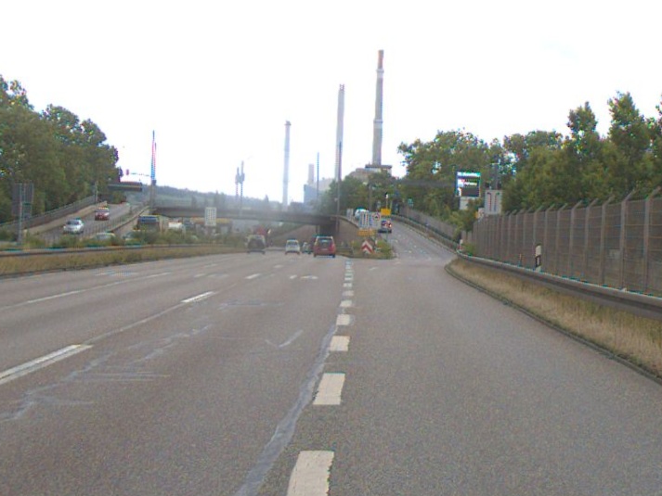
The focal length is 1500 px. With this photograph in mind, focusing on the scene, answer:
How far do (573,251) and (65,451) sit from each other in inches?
996

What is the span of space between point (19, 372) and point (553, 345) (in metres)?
8.19

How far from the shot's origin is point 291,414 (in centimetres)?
1311

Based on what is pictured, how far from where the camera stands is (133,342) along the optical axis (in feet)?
70.3

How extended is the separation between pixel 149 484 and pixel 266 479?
75cm

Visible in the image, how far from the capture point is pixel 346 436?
11637 mm

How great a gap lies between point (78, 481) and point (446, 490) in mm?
2319

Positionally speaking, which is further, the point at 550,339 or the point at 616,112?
the point at 616,112

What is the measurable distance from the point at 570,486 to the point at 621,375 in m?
7.64

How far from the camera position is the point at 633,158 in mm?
43684

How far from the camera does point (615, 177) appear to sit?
4316cm

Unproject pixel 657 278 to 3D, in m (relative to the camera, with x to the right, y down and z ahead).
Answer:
(5.37, 0.48, 24.32)

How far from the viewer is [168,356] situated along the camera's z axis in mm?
19045

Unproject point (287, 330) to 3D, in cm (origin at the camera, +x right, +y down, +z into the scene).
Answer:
(-68, 127, 2437)

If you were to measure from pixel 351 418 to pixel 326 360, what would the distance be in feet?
18.9

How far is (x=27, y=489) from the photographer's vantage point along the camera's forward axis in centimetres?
917

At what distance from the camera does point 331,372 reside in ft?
56.2

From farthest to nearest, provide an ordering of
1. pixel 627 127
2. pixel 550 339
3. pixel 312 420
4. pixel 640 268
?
pixel 627 127
pixel 640 268
pixel 550 339
pixel 312 420

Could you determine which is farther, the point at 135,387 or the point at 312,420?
the point at 135,387

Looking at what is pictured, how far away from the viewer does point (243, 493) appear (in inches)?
360

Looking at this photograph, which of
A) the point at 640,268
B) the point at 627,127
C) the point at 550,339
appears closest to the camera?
the point at 550,339

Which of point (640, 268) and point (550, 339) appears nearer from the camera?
point (550, 339)

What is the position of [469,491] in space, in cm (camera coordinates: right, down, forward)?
(84, 142, 913)
